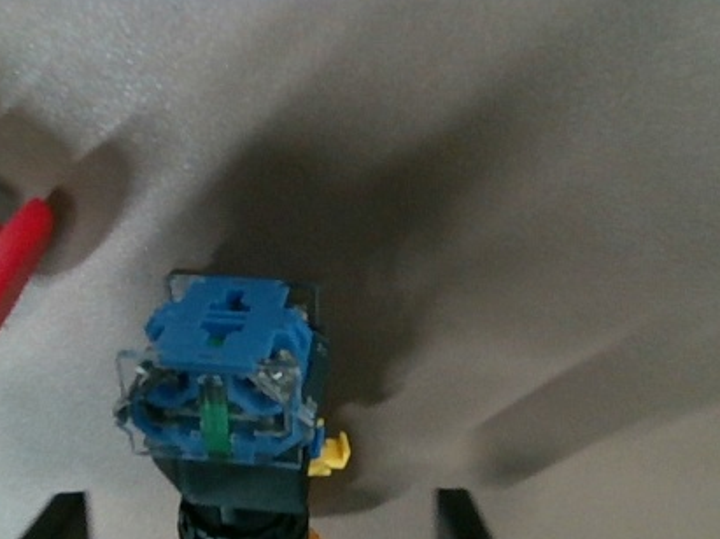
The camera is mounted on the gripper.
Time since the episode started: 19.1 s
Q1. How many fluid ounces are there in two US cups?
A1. There are 16 US fluid ounces in two US cups.

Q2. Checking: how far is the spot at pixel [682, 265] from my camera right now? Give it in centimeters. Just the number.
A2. 13.1

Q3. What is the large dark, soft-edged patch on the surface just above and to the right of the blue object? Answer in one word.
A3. Shadow

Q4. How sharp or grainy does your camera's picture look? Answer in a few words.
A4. Slightly blurry and grainy

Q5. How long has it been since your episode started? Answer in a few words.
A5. 19.1 seconds

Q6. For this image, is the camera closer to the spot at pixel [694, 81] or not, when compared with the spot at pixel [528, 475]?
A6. Yep

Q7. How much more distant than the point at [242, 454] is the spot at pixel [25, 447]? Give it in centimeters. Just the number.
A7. 4.8

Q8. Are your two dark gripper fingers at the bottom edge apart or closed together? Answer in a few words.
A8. Apart, with a gap between

